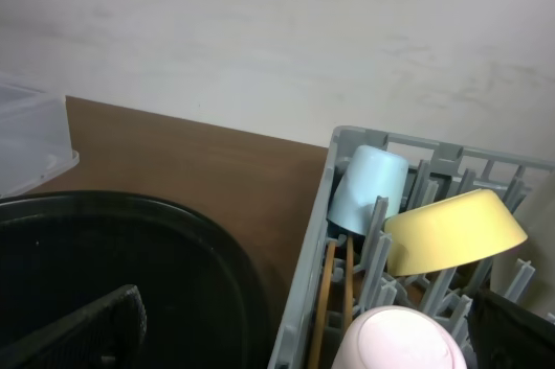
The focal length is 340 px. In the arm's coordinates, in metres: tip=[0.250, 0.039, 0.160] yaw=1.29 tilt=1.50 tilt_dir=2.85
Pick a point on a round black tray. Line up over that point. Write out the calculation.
Round black tray: pixel (67, 245)
Going straight down, the gripper lands: below the picture
Gap right in the picture ≈ -0.216 m
Gap up in the picture ≈ 0.194 m
Picture right, in the arm's axes = (cos(yaw), sin(yaw)) = (cos(1.29), sin(1.29)) = (0.277, 0.961)
Picture up, in the arm's axes = (-sin(yaw), cos(yaw)) = (-0.961, 0.277)
Move = gap right × picture right + gap up × picture up = -0.216 × (0.277, 0.961) + 0.194 × (-0.961, 0.277) = (-0.246, -0.154) m
Goal = tip + move = (0.250, 0.039) + (-0.246, -0.154) = (0.004, -0.115) m
Distance to move = √((-0.246)² + (-0.154)²) = 0.290 m
Lined up already (within 0.02 m)? 0.290 ≥ 0.02, so no
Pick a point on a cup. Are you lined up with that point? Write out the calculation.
Cup: pixel (374, 179)
Going straight down, the gripper lands: below the picture
Gap right in the picture ≈ 0.077 m
Gap up in the picture ≈ 0.227 m
Picture right, in the arm's axes = (cos(yaw), sin(yaw)) = (cos(1.29), sin(1.29)) = (0.277, 0.961)
Picture up, in the arm's axes = (-sin(yaw), cos(yaw)) = (-0.961, 0.277)
Move = gap right × picture right + gap up × picture up = 0.077 × (0.277, 0.961) + 0.227 × (-0.961, 0.277) = (-0.197, 0.137) m
Goal = tip + move = (0.250, 0.039) + (-0.197, 0.137) = (0.053, 0.176) m
Distance to move = √((-0.197)² + 0.137²) = 0.240 m
Lined up (within 0.02 m)? 0.240 ≥ 0.02, so no
